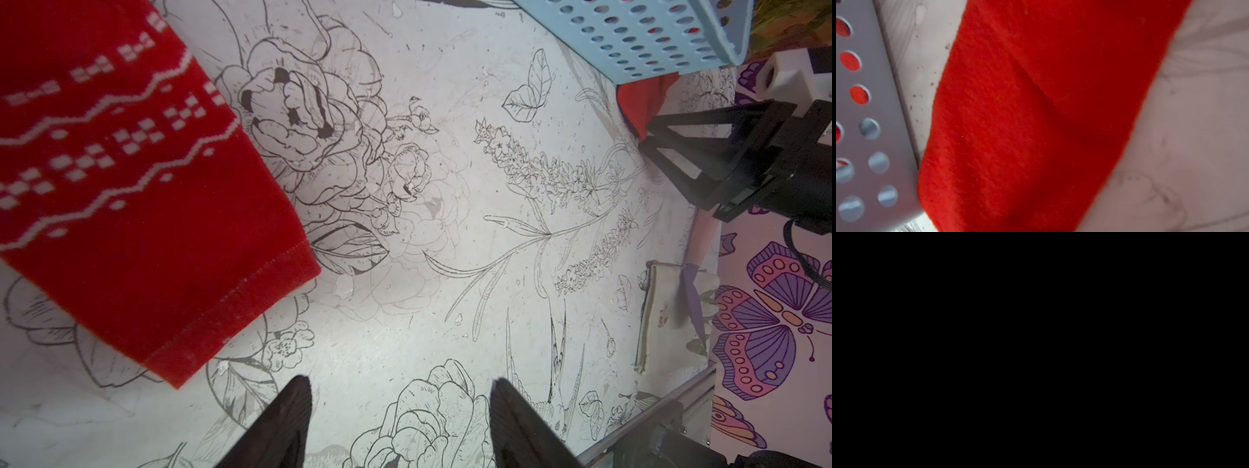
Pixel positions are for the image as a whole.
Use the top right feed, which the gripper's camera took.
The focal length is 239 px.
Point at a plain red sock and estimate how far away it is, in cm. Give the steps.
Position in the image: (1039, 108)
Opposite edges: (950, 50), (1130, 138)
Apparent size = sqrt((1130 - 950)**2 + (138 - 50)**2) = 200 px
Physical size ~ 7.5 cm
Distance from the camera = focal length * physical size / apparent size = 239 * 7.5 / 200 = 9.0 cm
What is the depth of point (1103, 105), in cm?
7.8
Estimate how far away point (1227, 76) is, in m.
0.067
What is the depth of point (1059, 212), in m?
0.090
